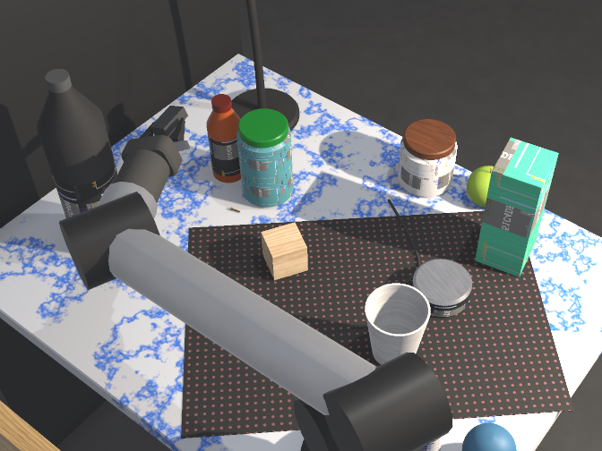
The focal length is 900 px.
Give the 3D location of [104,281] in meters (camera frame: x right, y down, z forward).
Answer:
(-0.238, 0.068, 1.105)

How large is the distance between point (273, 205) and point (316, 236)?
0.296 feet

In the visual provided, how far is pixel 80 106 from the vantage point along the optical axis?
1196mm

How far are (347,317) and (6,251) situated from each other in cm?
53.0

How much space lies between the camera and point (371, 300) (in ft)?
3.914

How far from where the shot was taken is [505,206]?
1.238 metres

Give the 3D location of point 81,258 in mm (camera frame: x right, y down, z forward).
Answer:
(-258, 38, 1071)

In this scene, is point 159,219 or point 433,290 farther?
point 159,219

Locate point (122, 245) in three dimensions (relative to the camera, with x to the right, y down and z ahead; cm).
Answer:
(-21.1, 2.4, 107.5)

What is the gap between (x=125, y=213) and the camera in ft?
3.594

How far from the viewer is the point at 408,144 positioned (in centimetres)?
138.3

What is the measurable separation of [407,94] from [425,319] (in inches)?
56.87

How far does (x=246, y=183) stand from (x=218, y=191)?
7.5 centimetres

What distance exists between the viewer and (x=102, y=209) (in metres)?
1.102

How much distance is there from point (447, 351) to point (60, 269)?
22.96 inches

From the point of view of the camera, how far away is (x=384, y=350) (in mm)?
1188

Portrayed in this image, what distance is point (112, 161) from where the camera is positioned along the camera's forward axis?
128.2 cm

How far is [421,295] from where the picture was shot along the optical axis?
1.189 meters

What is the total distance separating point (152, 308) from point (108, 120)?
1.195ft
